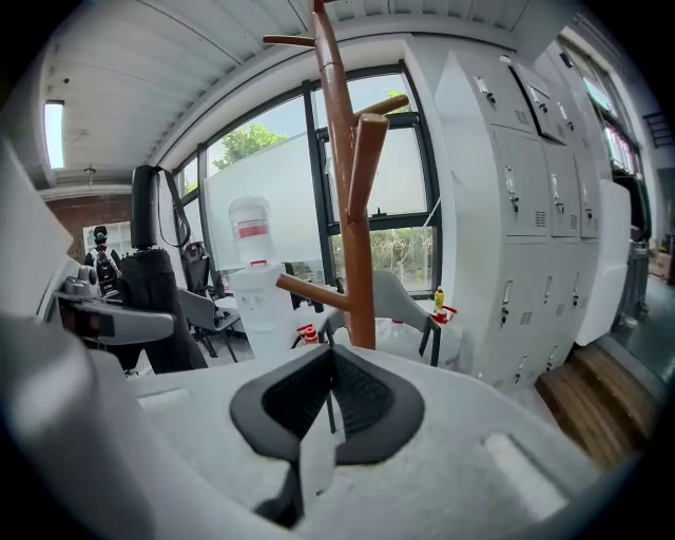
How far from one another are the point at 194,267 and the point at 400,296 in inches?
66.85

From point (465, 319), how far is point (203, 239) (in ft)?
9.33

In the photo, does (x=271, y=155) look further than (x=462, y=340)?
Yes

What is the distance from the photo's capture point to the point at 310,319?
4.143ft

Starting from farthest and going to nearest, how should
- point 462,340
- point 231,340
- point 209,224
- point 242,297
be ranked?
point 209,224, point 231,340, point 242,297, point 462,340

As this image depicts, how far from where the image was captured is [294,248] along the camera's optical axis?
1484mm

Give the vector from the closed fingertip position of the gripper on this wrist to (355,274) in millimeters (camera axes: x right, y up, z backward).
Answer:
(32, 44, -65)

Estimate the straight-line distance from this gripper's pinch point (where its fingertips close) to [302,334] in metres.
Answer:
0.85

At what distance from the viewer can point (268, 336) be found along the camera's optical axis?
1002 millimetres

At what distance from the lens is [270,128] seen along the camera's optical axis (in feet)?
4.22

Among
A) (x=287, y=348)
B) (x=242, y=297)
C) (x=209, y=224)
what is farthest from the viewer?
(x=209, y=224)

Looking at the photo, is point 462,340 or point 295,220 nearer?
point 462,340

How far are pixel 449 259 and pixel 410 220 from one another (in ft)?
1.36

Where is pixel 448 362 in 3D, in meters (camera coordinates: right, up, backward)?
(0.685, -0.566, -0.742)

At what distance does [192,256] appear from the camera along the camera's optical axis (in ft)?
3.96

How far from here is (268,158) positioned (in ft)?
4.46

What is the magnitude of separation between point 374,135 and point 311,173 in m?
1.36

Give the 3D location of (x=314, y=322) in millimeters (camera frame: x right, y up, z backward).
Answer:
(-148, -450, -1254)

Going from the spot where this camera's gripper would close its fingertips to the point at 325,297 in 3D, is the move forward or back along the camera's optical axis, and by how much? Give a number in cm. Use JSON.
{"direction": "forward", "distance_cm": 6.9}

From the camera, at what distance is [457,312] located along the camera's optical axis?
0.81 m

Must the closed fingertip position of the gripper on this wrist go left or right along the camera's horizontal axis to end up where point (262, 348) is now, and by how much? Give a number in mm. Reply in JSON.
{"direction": "left", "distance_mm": 512}

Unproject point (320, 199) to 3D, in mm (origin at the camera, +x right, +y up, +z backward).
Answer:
(-106, 548, -1250)

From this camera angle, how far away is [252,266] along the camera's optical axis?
38.59 inches

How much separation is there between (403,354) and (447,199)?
97.4cm

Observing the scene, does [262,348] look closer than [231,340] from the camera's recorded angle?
Yes

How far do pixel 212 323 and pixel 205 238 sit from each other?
1357mm

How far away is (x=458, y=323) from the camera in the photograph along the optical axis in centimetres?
76.2
